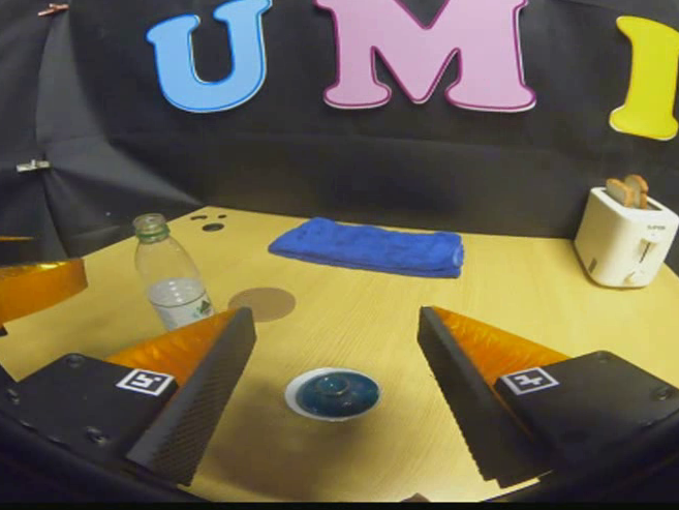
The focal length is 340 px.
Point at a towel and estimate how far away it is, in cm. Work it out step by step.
Position in the image: (366, 245)
Opposite edges: (276, 238), (463, 258)
Apparent size = √((463 - 276)² + (258 - 238)²) = 188 px
Actual size ≈ 38.0 cm
Depth = focal length · actual size / apparent size = 340 · 38.0 / 188 = 68.7 cm
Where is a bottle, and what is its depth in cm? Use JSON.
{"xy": [172, 272], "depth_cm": 28.0}
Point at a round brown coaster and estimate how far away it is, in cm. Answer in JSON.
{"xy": [261, 303], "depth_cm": 51.5}
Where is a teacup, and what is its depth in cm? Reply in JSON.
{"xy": [332, 394], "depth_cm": 32.1}
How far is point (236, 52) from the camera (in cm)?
59.5
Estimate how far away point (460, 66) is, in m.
0.501
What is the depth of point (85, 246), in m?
0.902
